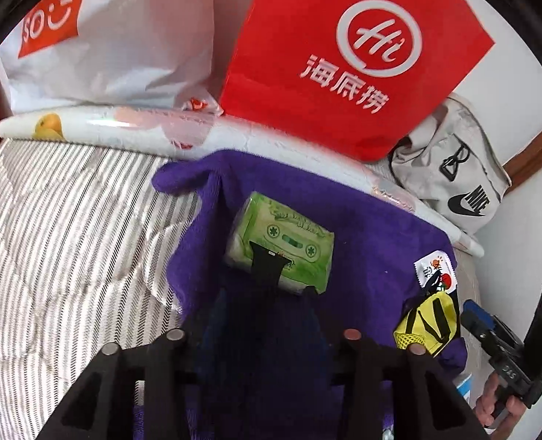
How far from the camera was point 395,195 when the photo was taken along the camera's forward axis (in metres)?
0.230

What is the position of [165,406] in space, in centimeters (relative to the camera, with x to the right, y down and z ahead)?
(-2.7, 4.8, 3.9)

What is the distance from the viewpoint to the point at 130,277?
0.421ft

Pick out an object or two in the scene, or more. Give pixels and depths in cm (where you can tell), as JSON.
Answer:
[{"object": "rolled white sheet", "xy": [120, 127], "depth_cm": 14.0}, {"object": "white plastic bag", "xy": [112, 35]}, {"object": "green tissue pack", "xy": [286, 229], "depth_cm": 15.7}, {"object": "grey Nike bag", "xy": [451, 178], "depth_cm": 25.2}, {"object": "red paper bag", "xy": [322, 53], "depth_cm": 16.2}, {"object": "purple towel", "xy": [359, 237], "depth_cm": 21.4}]

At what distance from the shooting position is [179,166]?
0.489 feet

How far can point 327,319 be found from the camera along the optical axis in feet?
0.275

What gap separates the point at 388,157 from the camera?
0.325 metres

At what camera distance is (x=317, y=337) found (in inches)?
2.91

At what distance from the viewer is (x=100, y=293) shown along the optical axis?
0.114m

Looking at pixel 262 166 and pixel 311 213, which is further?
pixel 311 213

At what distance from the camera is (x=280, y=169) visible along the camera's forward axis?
0.173m

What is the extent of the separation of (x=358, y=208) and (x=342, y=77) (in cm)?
13.1

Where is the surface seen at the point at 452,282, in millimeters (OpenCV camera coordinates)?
(254, 81, 228)

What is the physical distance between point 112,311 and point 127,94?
16.7cm

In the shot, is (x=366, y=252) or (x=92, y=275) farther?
(x=366, y=252)

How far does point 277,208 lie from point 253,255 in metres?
0.041

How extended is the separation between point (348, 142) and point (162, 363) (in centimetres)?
27.7

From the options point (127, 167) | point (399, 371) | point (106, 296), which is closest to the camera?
point (399, 371)
